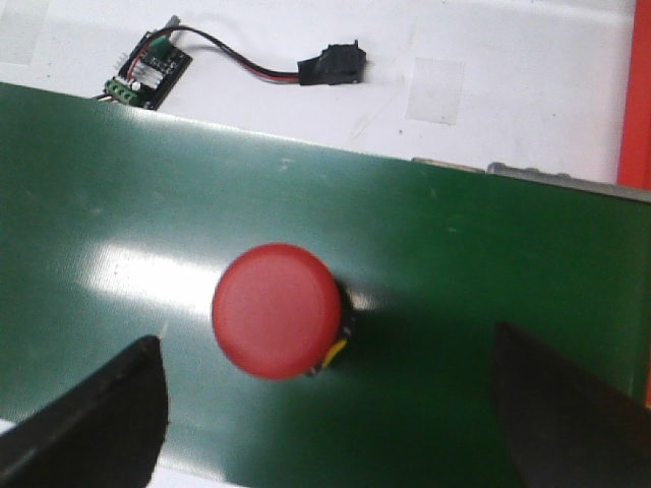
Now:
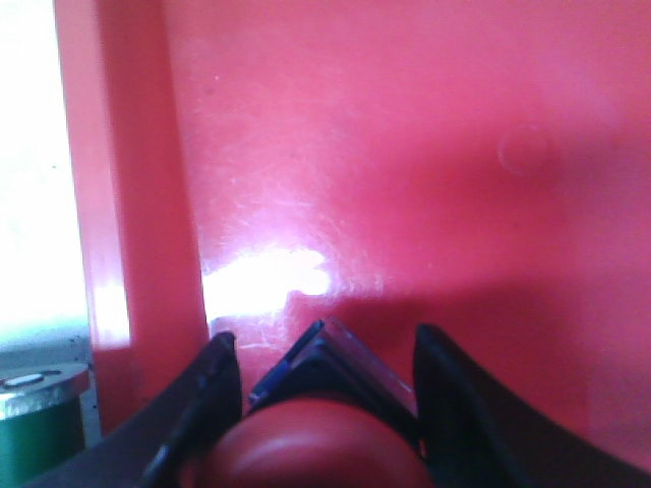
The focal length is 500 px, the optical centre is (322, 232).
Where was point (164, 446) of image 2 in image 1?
on the gripper
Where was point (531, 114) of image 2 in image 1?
out of view
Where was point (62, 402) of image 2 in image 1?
out of view
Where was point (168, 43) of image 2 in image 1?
out of view
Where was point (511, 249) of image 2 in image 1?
out of view
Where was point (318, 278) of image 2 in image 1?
out of view
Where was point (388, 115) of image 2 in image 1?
out of view
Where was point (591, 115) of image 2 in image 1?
out of view
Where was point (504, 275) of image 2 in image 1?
out of view
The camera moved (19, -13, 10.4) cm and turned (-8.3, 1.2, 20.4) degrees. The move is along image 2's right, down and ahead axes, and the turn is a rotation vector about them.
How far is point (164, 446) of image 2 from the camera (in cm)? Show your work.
Match in image 1: it moves with the camera, so can't triangulate
Depth ~ 7.1 cm
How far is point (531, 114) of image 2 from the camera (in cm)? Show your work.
Match in image 1: out of view, so can't triangulate
Depth ~ 16.4 cm
